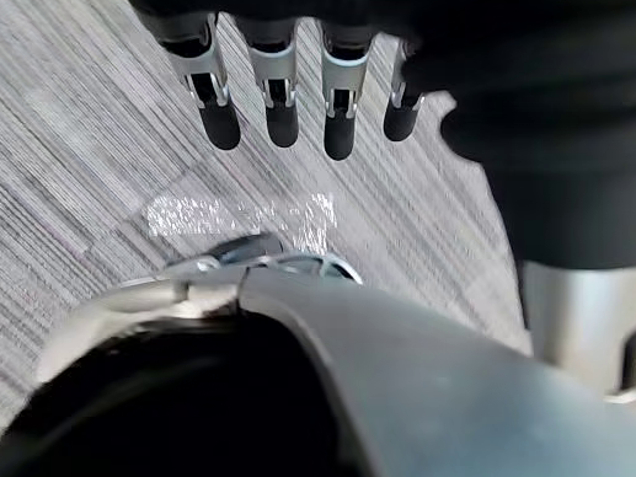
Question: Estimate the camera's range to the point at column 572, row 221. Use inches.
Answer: 2.5 inches

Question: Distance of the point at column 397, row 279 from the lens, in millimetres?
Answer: 685 millimetres

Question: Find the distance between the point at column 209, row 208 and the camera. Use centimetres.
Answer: 58.5 centimetres

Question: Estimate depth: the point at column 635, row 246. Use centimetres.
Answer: 6.2 centimetres

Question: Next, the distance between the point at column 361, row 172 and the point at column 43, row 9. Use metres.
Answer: 0.496 metres

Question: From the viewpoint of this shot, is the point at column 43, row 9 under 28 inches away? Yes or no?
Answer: yes

